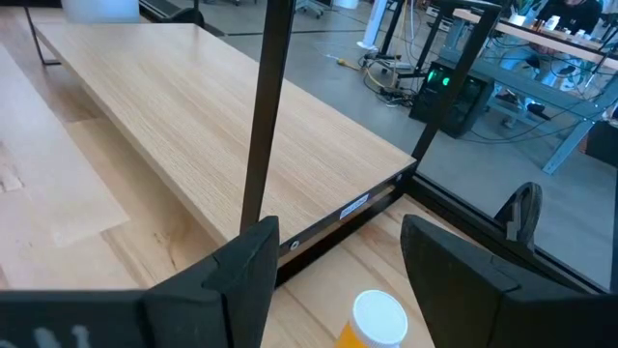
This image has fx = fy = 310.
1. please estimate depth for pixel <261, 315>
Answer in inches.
Approximately 3.3 in.
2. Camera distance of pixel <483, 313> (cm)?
Depth: 6.2 cm.
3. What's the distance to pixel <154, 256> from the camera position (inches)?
Estimated at 8.3 in.
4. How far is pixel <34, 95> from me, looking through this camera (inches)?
Roughly 12.8 in.
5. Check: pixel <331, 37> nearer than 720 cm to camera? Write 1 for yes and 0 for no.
1
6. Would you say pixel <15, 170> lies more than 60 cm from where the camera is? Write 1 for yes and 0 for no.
0
